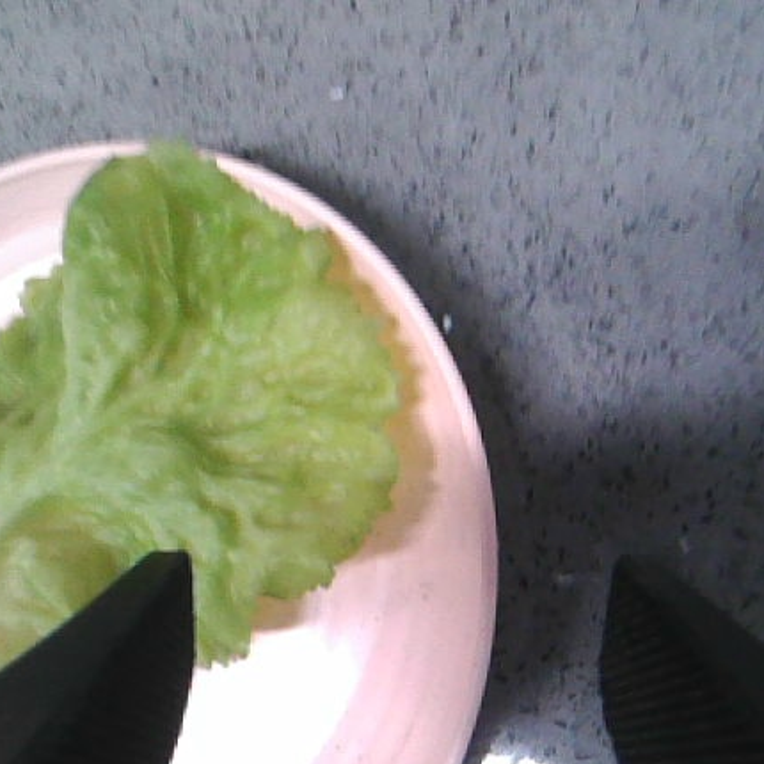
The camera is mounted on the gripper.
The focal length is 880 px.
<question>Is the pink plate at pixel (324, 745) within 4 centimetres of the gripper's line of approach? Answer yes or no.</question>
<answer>No.</answer>
